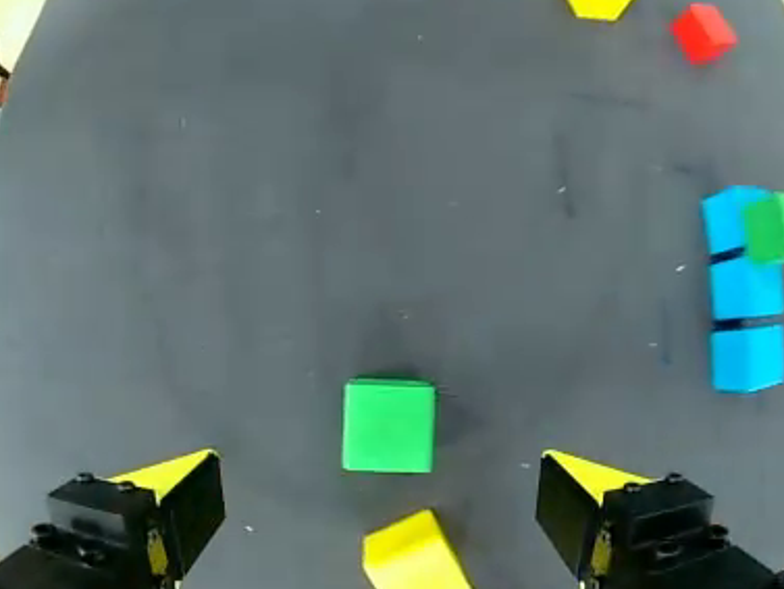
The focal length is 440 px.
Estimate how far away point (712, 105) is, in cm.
20.3
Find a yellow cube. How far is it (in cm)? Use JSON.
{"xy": [412, 567], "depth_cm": 13.6}
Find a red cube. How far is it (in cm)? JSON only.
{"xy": [703, 36], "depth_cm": 18.5}
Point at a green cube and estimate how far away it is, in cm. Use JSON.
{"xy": [389, 413], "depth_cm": 14.3}
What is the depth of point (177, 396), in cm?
16.9
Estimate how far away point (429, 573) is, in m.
0.14
